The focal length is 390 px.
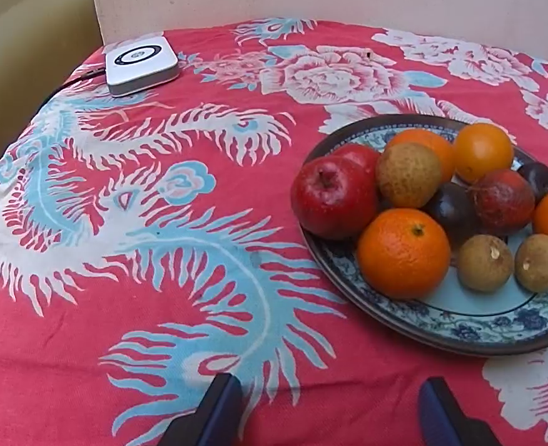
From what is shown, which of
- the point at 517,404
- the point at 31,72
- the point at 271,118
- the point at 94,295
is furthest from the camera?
the point at 31,72

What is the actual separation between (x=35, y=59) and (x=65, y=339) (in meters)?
1.655

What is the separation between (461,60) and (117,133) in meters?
0.311

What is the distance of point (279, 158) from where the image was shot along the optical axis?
20.7 centimetres

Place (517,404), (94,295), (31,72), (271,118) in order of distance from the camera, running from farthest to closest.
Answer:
(31,72) → (271,118) → (94,295) → (517,404)

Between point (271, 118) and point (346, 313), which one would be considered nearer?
point (346, 313)

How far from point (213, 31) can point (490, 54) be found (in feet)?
0.959

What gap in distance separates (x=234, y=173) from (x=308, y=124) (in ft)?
0.201

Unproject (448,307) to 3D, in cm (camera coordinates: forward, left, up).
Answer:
(13.4, -6.7, -3.2)

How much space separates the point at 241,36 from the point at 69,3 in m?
1.722

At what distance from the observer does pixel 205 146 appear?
21.8cm

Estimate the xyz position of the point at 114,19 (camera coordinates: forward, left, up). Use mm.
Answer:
(358, 182, 230)

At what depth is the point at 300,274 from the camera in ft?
0.501

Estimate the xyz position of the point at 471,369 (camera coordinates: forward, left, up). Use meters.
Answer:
(0.117, -0.071, -0.051)

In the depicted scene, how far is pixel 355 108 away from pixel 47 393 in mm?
230

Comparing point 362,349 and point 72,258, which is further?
point 72,258

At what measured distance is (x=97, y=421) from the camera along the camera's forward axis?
0.372ft

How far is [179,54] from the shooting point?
1.086ft

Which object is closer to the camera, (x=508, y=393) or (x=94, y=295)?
(x=508, y=393)

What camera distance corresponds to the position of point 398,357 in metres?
0.124

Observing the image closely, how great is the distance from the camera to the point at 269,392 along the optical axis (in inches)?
4.71

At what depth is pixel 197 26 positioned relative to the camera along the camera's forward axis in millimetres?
373

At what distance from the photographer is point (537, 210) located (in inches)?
5.64
